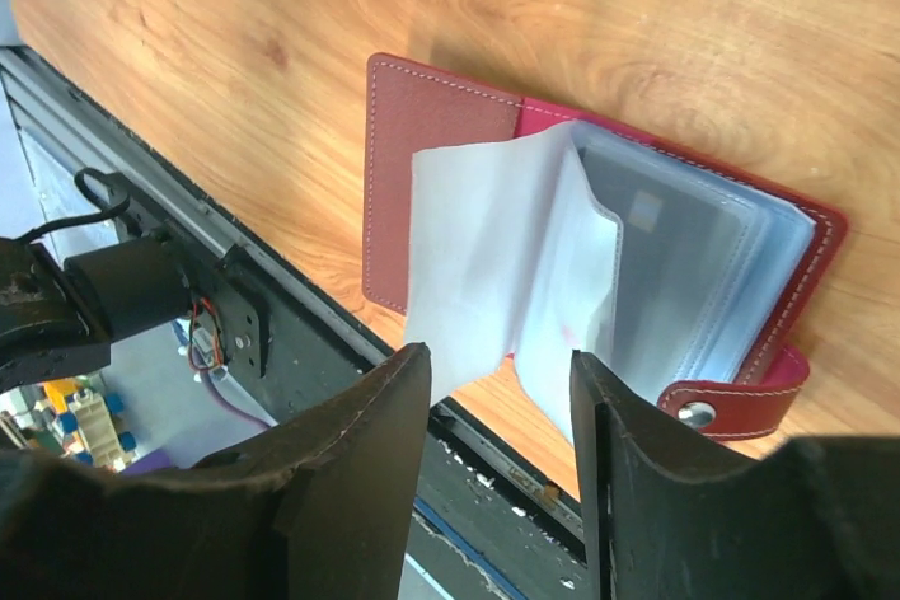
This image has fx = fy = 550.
I need to line up with the red card holder at <432, 109>. How far sideways?
Answer: Left 2.4 centimetres.
Is the red card holder at <432, 109> beyond where the jaws end up after a 3 centimetres advance along their pointing direction? (Y/N)
Answer: Y.
